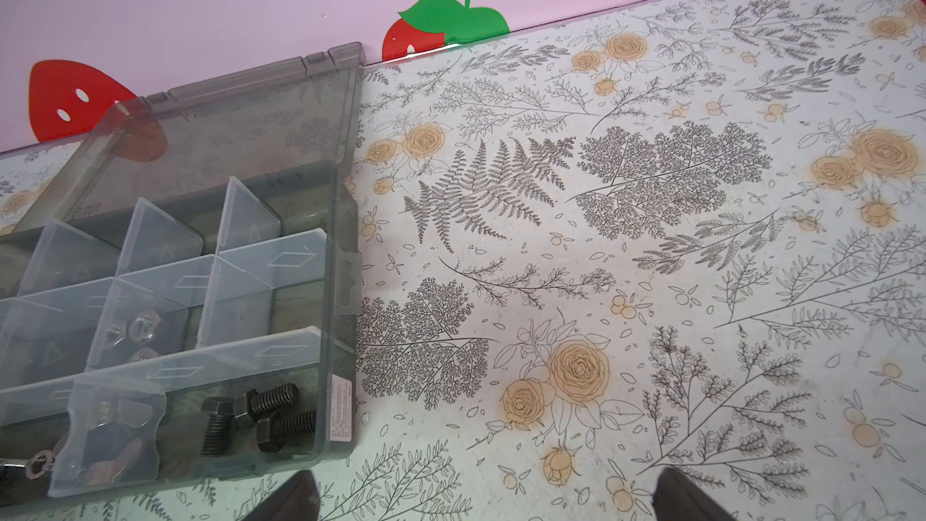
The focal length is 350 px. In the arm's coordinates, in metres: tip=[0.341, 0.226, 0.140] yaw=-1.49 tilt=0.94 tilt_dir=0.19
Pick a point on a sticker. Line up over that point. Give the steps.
Sticker: at (340, 431)
Going straight down, the gripper lands at: (516, 484)
Gap right in the image ~ -0.099 m
Gap up in the image ~ 0.026 m
Image right, in the arm's axes = (cos(yaw), sin(yaw)) = (cos(-1.49), sin(-1.49)) = (0.081, -0.997)
Image up, in the arm's axes = (-sin(yaw), cos(yaw)) = (0.997, 0.081)
Move = gap right * image right + gap up * image up = -0.099 * (0.081, -0.997) + 0.026 * (0.997, 0.081) = (0.018, 0.101) m
Goal = tip + move = (0.341, 0.226) + (0.018, 0.101) = (0.359, 0.327) m
Distance to move = sqrt(0.018**2 + 0.101**2) = 0.103 m
Lined up to begin with (within 0.02 m)? 0.103 >= 0.02, so no
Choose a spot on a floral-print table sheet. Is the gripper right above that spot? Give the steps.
Floral-print table sheet: at (669, 196)
Going straight down, the gripper lands at: (516, 484)
Gap right in the image ~ 0.127 m
Gap up in the image ~ 0.183 m
Image right, in the arm's axes = (cos(yaw), sin(yaw)) = (cos(-1.49), sin(-1.49)) = (0.081, -0.997)
Image up, in the arm's axes = (-sin(yaw), cos(yaw)) = (0.997, 0.081)
Move = gap right * image right + gap up * image up = 0.127 * (0.081, -0.997) + 0.183 * (0.997, 0.081) = (0.193, -0.112) m
Goal = tip + move = (0.341, 0.226) + (0.193, -0.112) = (0.534, 0.114) m
Distance to move = sqrt(0.193**2 + (-0.112)**2) = 0.223 m
Lined up (within 0.02 m)? 0.223 >= 0.02, so no
